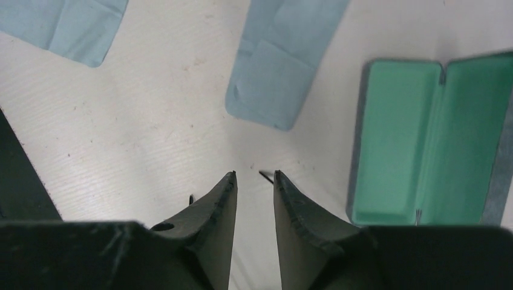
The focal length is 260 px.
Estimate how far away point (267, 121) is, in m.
0.256
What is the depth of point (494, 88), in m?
0.179
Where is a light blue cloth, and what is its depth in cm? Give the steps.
Position in the image: (291, 25)
Edge pixels: (239, 44), (317, 65)
Apparent span = √((317 - 239)² + (65 - 44)²) = 81 px
True span ≈ 7.6 cm
Distance = focal length × true span / apparent span = 260 × 7.6 / 81 = 24.4 cm
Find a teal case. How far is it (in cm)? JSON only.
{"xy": [432, 114], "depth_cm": 24.0}
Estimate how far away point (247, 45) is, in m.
0.242
